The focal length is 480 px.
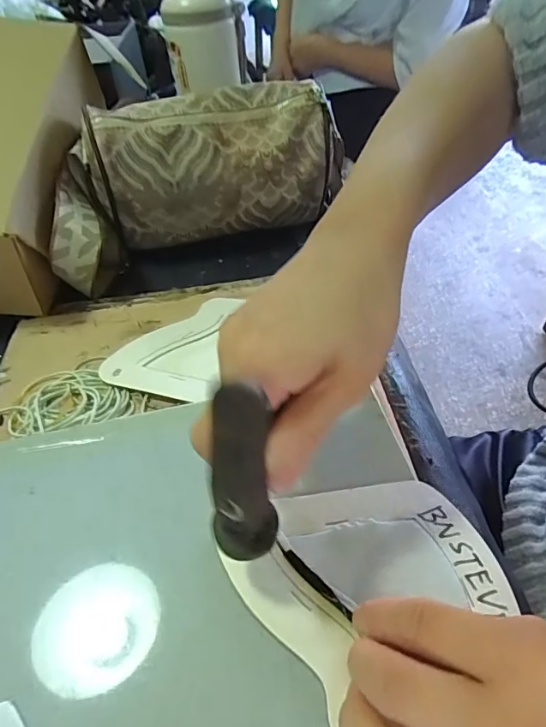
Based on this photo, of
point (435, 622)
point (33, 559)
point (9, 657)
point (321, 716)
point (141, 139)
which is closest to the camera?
point (435, 622)

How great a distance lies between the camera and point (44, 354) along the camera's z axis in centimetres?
38.6

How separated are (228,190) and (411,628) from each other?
40.6cm

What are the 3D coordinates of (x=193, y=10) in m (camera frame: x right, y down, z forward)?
(-0.088, -0.391, 0.550)

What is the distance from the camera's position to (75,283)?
0.429m

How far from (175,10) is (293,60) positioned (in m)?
0.924

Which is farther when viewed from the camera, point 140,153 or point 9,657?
point 140,153

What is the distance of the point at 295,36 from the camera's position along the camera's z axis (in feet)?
4.237

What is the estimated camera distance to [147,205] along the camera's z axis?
18.08 inches

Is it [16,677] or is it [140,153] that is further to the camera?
[140,153]

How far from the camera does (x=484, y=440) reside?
17.70 inches

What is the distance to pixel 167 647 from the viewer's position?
0.212 metres

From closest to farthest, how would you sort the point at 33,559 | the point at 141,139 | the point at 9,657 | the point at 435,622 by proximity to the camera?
1. the point at 435,622
2. the point at 9,657
3. the point at 33,559
4. the point at 141,139

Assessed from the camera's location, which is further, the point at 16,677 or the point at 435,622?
the point at 16,677

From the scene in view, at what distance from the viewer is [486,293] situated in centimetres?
154.2

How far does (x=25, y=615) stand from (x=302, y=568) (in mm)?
132

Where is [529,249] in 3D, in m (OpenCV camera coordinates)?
(0.946, -0.419, 1.771)

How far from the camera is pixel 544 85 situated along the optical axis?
268 mm

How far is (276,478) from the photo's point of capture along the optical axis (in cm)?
18.7

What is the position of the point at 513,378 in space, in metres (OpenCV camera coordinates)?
(0.688, 0.045, 1.363)

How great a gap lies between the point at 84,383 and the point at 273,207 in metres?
0.261

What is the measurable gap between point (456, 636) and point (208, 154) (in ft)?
1.391

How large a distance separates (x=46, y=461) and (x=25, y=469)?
0.48 inches
